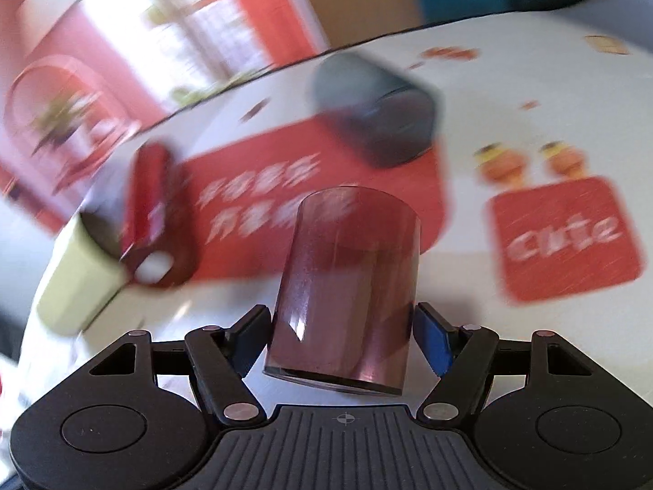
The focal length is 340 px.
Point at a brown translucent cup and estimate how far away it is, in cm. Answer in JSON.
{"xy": [347, 292], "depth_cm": 11.5}
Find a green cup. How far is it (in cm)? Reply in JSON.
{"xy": [75, 283], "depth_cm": 24.1}
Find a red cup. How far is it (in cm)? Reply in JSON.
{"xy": [152, 206], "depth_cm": 26.3}
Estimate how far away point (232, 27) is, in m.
0.56
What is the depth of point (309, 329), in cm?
11.1
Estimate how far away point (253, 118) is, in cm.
37.9
